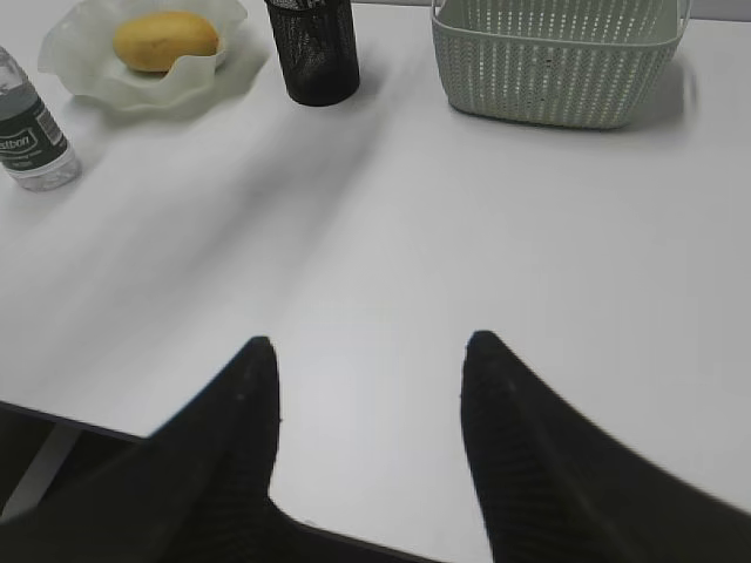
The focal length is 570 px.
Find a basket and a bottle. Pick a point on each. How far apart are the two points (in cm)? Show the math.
Basket: pixel (569, 63), depth ≈ 45.3 cm
Bottle: pixel (38, 155), depth ≈ 48.7 cm
Gap across the image ≈ 44.0 cm
Depth gap = 48.7 - 45.3 = 3.4 cm
Total distance = √(gap across the image² + depth gap²) = √(44.0² + 3.4²) = 44.1 cm
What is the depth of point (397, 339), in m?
0.39
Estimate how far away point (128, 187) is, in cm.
51.1
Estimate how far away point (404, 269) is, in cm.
42.7
